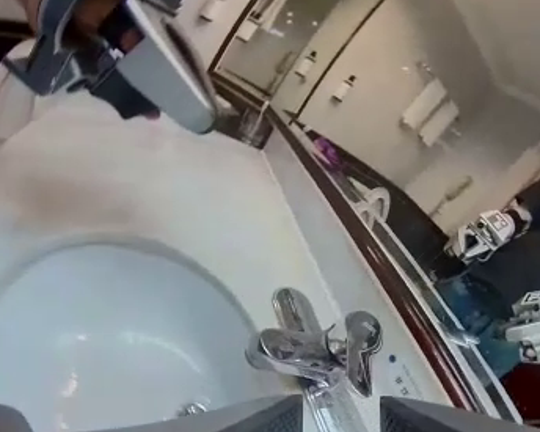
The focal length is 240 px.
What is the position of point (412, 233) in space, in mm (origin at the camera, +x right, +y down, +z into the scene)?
(1141, 102, 1706)

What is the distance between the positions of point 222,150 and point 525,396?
131.7cm

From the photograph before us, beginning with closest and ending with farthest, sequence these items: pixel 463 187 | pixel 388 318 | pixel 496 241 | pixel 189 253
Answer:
pixel 388 318 → pixel 189 253 → pixel 496 241 → pixel 463 187

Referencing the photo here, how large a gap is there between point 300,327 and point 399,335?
138mm

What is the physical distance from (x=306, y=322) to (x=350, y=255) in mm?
137

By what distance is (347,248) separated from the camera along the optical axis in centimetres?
38.6

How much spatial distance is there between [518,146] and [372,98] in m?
1.14

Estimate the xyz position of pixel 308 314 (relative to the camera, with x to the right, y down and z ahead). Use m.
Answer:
(0.052, 0.146, 0.329)

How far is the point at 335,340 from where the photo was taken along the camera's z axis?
20.9cm

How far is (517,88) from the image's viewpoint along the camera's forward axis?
1181 millimetres

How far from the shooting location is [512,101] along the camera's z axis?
3.970 feet

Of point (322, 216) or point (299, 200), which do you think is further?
point (299, 200)

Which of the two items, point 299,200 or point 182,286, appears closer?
point 182,286

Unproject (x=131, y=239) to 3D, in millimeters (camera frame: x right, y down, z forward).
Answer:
(-185, 24, 315)

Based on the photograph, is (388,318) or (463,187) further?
(463,187)

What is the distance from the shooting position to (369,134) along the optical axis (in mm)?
1538

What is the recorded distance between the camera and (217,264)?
1.124 ft

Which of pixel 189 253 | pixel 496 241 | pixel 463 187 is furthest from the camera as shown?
pixel 463 187

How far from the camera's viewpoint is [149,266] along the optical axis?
303 millimetres

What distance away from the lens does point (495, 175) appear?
124.4cm

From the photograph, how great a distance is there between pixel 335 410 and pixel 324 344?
0.10 m

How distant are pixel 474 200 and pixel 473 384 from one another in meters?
1.75

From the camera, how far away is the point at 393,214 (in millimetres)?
1876
